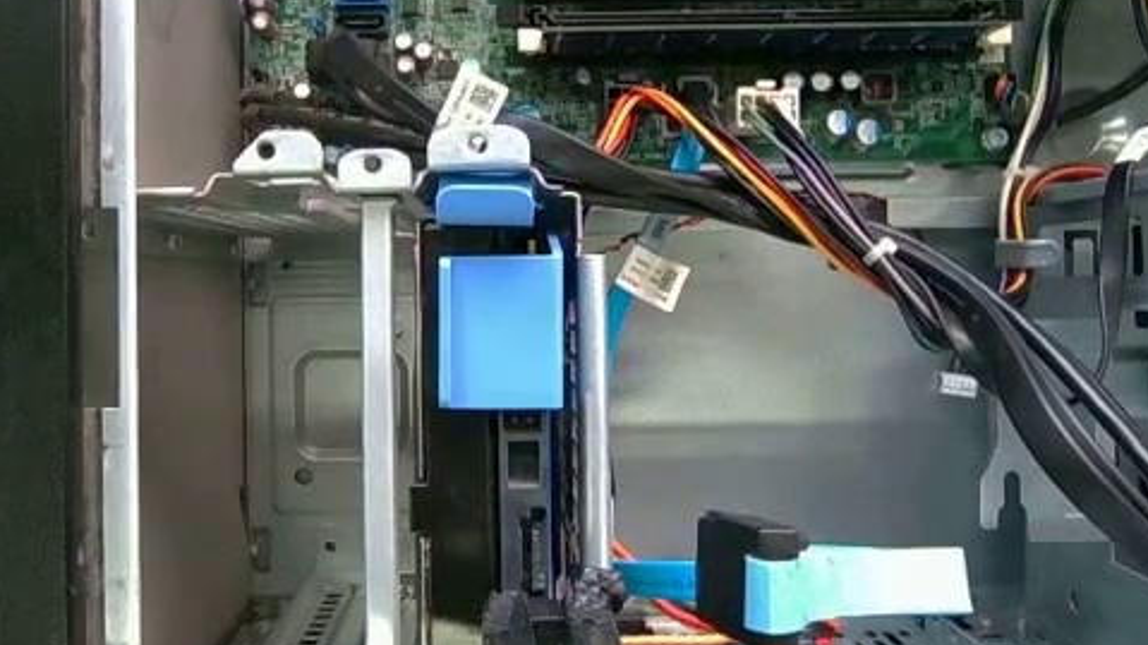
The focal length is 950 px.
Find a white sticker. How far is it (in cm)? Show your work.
Location: (657, 279)
Opposite edges: (624, 265), (679, 290)
Size in the image = sqrt((679 - 624)^2 + (290 - 265)^2) = 60 px
Actual size ≈ 1.7 cm
Distance from the camera = focal length * actual size / size in the image = 950 * 1.7 / 60 = 26.9 cm
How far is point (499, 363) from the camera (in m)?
0.160
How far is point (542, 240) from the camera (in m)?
0.170
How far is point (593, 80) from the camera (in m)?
0.299
